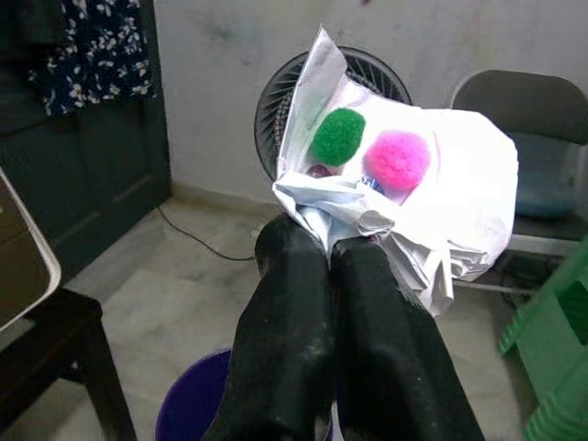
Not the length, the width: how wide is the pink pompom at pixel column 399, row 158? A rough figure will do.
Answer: approximately 2 centimeters
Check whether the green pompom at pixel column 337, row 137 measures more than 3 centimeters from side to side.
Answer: no
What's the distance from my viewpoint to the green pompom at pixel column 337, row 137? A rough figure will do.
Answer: approximately 11 centimeters
